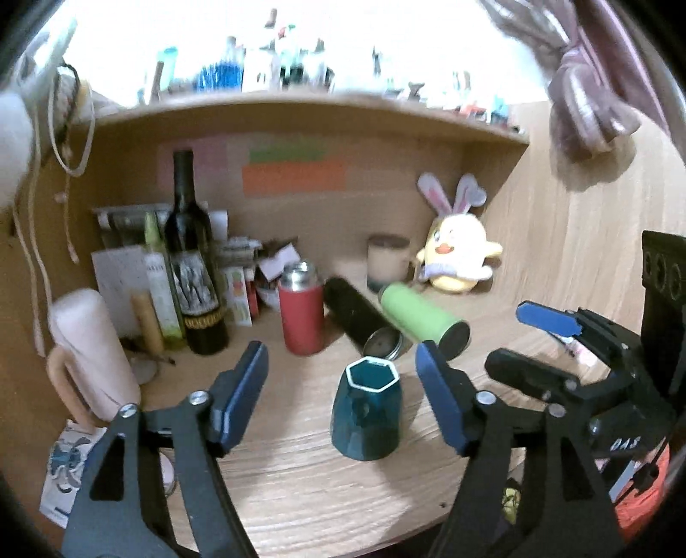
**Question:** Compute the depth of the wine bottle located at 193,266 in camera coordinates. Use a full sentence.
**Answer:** Relative to the camera, the wine bottle located at 193,266 sits at a depth of 0.303 m.

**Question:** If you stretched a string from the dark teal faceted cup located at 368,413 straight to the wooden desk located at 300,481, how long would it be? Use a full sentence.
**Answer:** The dark teal faceted cup located at 368,413 and the wooden desk located at 300,481 sit about 0.097 m from each other.

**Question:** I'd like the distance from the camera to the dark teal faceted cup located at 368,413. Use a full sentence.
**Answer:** The z-distance from the camera to the dark teal faceted cup located at 368,413 is 0.194 m.

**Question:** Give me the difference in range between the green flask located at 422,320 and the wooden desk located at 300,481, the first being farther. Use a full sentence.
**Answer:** Depth-wise, the green flask located at 422,320 exceeds the wooden desk located at 300,481 by 0.184 m.

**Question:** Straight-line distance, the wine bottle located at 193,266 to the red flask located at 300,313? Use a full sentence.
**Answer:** The distance from the wine bottle located at 193,266 to the red flask located at 300,313 is 0.156 m.

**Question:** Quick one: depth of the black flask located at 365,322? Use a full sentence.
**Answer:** The black flask located at 365,322 is at a depth of 0.357 m.

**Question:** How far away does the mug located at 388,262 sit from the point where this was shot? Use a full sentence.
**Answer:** The distance between the lens and the mug located at 388,262 is 0.526 m.

